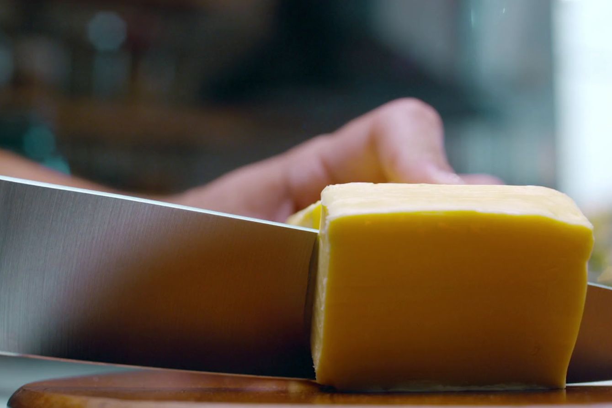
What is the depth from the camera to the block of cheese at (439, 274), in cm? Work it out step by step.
Edge pixels: (290, 224), (591, 224)
Physical span across the view: about 7.5 cm
Apparent span = 591 - 290 = 301 px
Focal length: about 1360 px
Depth = focal length * physical span / apparent span = 1360 * 7.5 / 301 = 33.9 cm
